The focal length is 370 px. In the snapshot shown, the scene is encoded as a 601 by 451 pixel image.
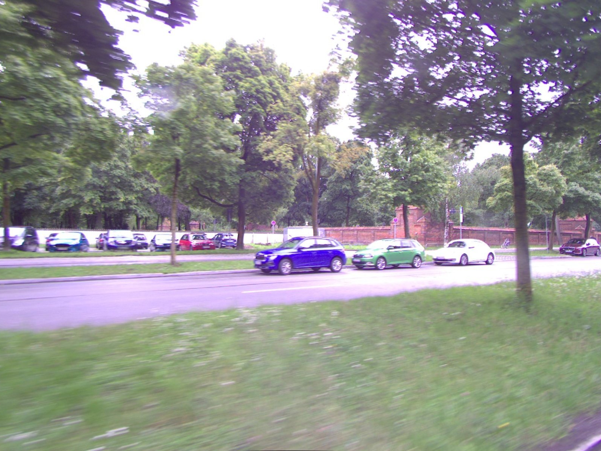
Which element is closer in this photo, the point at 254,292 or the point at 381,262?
the point at 254,292

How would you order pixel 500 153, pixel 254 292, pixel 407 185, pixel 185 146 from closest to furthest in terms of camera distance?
pixel 254 292
pixel 185 146
pixel 407 185
pixel 500 153

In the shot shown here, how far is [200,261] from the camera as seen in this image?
16845mm

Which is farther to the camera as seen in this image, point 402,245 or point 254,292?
point 402,245

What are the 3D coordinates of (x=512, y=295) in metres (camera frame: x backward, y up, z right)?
(-6.56, -1.18, 3.71)

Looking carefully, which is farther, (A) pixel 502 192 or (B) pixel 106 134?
(A) pixel 502 192

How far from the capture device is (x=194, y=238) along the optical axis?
84.9 ft

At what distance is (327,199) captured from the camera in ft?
207

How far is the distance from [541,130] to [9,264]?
57.3ft

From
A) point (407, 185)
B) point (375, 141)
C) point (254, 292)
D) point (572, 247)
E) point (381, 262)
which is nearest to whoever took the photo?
point (375, 141)

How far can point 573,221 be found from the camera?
58.1 metres

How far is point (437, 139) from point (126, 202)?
42.5 meters

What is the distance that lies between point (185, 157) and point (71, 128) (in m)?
4.47

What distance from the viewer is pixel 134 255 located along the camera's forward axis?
19.0m

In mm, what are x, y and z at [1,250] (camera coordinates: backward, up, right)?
(-18444, -1219, -15219)

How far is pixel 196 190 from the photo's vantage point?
26.8 meters

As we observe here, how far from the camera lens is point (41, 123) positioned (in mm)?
13486

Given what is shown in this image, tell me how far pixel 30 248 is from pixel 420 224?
32541mm

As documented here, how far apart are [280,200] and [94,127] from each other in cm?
1371

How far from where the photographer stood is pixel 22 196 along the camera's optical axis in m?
45.4

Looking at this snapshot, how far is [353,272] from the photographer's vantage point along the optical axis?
1440 cm

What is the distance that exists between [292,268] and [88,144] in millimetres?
9456

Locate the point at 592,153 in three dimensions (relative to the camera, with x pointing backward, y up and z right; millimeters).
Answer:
(-13917, 2549, 10751)
